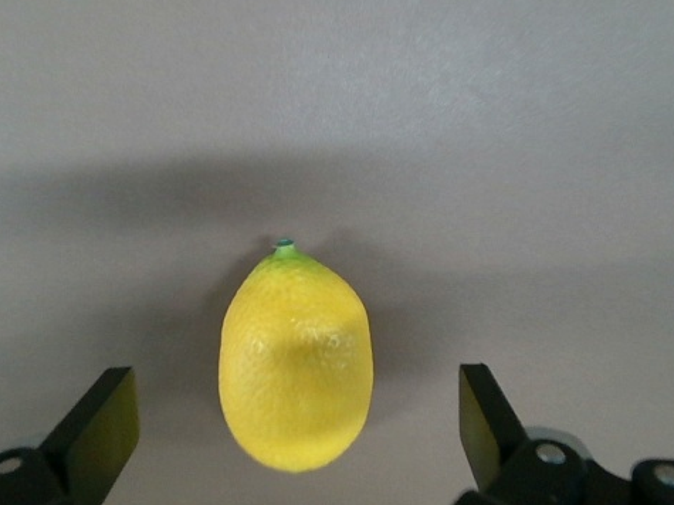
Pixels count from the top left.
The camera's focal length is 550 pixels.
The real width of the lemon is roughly 6.0 centimetres.
